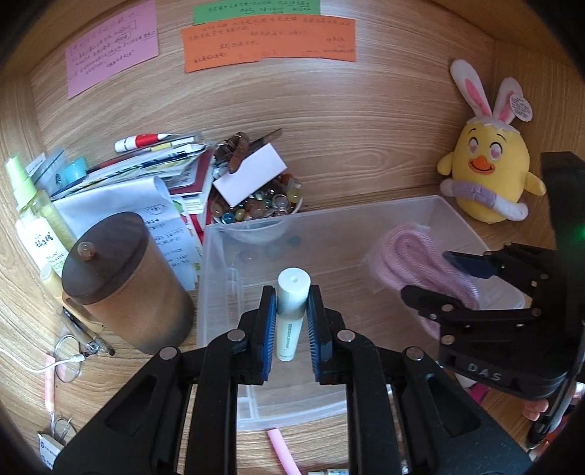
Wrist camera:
The spot at 222,306 is how far from the spot at 469,148, in centimeters? Answer in JSON.
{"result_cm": 40.2}

depth check: the spot at 272,210 beyond the spot at 222,306? Answer in JSON.
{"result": true}

Please compare the spot at 327,424 and the spot at 462,359 and say which is nearer to the camera. Answer in JSON.
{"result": "spot at 462,359"}

